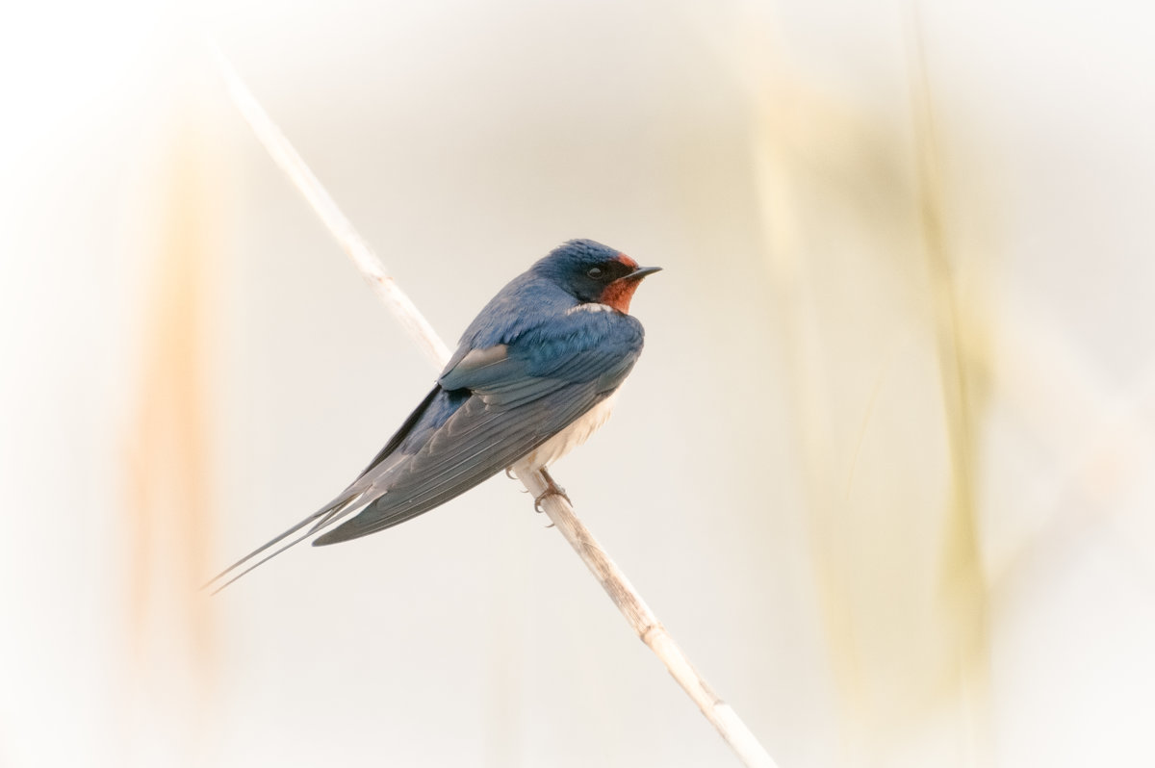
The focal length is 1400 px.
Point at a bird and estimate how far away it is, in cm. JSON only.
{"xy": [499, 398], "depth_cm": 42.4}
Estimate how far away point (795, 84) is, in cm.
35.3
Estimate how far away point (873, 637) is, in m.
0.316
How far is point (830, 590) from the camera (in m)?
0.318
